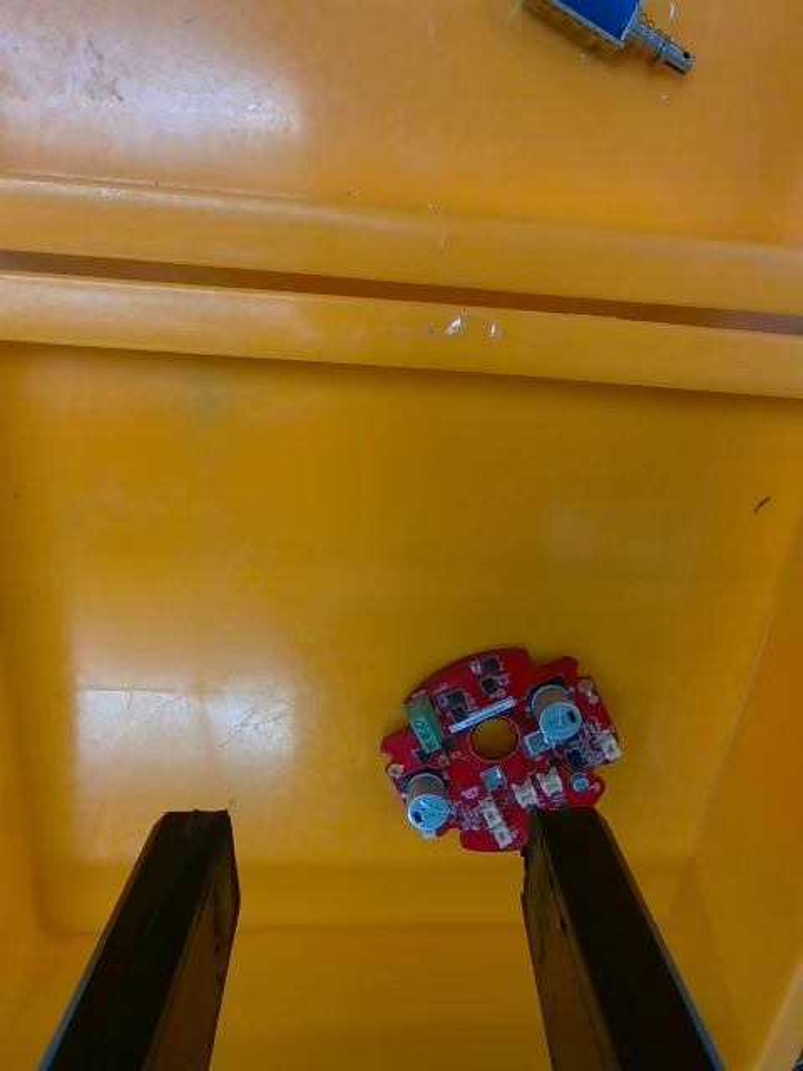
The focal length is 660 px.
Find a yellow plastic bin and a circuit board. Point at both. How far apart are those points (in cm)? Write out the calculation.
Yellow plastic bin: pixel (484, 322), depth ≈ 15.2 cm
Circuit board: pixel (477, 748), depth ≈ 26.9 cm
Difference in the image plane ≈ 14.0 cm
Depth difference = 26.9 - 15.2 = 11.7 cm
Distance = √(difference in the image plane² + depth difference²) = √(14.0² + 11.7²) = 18.2 cm
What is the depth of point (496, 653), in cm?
25.7
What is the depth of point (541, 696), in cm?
25.5
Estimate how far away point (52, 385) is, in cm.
21.1
